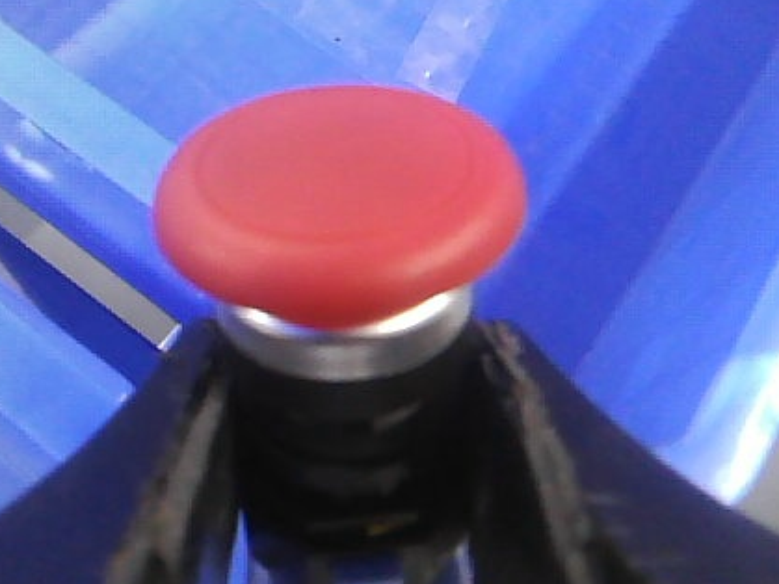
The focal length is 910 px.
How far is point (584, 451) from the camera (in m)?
0.084
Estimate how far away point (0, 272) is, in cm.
34.3
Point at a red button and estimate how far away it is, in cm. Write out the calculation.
Location: (326, 207)
Endpoints: (155, 207), (525, 207)
Size in the image = 525 - 155 = 370 px
True size ≈ 3.9 cm
Depth = focal length * true size / size in the image = 910 * 3.9 / 370 = 9.6 cm
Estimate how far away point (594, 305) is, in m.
0.378
